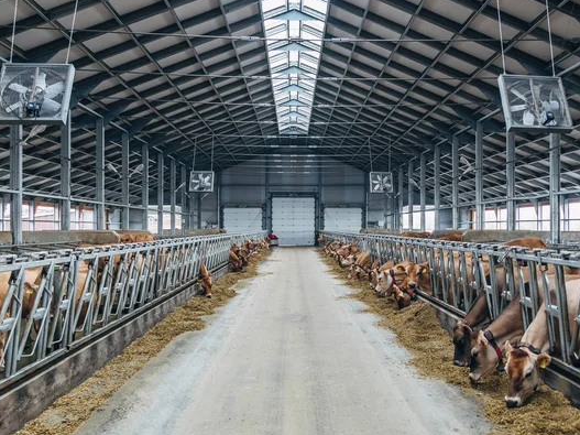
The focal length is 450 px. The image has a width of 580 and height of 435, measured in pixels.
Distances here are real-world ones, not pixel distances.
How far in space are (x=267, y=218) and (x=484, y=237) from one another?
27677 mm

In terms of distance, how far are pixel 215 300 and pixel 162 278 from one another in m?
1.87

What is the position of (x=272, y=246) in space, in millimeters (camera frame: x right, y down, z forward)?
(-1426, 2328, 36271)

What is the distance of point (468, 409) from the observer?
3813 mm

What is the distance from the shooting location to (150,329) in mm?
6706

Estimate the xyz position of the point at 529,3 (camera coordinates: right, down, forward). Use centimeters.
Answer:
(567, -505, 1047)

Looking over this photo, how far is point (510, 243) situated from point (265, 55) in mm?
14267

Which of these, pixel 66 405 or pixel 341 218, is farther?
pixel 341 218

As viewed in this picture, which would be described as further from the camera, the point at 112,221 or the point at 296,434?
the point at 112,221

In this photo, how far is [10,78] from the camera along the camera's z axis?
294 inches

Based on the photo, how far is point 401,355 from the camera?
18.2 feet

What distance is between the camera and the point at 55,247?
325 inches

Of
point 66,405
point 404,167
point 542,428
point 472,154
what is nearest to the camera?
point 542,428

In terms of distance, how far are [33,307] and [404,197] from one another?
40215mm

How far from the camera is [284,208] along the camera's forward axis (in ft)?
131

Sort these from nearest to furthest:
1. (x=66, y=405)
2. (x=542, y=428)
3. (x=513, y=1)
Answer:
(x=542, y=428) → (x=66, y=405) → (x=513, y=1)

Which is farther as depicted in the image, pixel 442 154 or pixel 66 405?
pixel 442 154

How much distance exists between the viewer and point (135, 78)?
1657cm

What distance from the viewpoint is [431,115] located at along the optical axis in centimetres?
2175

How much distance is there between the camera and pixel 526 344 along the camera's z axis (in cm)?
387

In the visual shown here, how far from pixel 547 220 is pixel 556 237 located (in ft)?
53.8

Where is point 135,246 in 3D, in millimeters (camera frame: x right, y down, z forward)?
(-2351, 437, 6832)

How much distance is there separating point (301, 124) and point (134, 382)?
3048 cm
